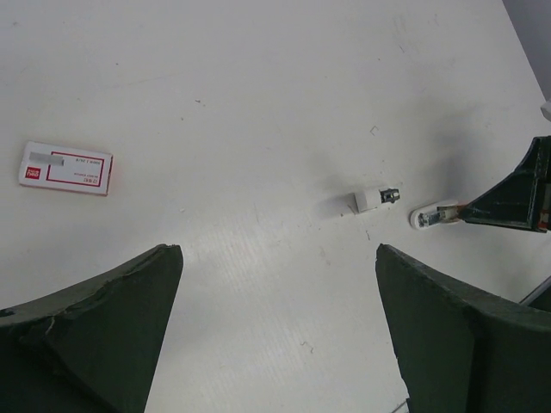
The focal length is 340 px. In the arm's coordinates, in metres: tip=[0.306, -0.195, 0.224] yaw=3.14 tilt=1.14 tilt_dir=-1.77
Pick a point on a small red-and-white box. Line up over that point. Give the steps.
Small red-and-white box: pixel (50, 167)
Where the gripper would land: (199, 270)
Gap right in the image ≈ -0.137 m
Gap up in the image ≈ 0.084 m
Image right, in the arm's axes = (cos(yaw), sin(yaw)) = (cos(3.14), sin(3.14)) = (-1.000, 0.002)
Image up, in the arm's axes = (-sin(yaw), cos(yaw)) = (-0.002, -1.000)
Move = gap right × image right + gap up × image up = -0.137 × (-1.000, 0.002) + 0.084 × (-0.002, -1.000) = (0.137, -0.084) m
New position = tip + move = (0.306, -0.195) + (0.137, -0.084) = (0.443, -0.279) m
Distance to move = √(0.137² + (-0.084)²) = 0.161 m
Lined up already (within 0.02 m)? 0.161 ≥ 0.02, so no
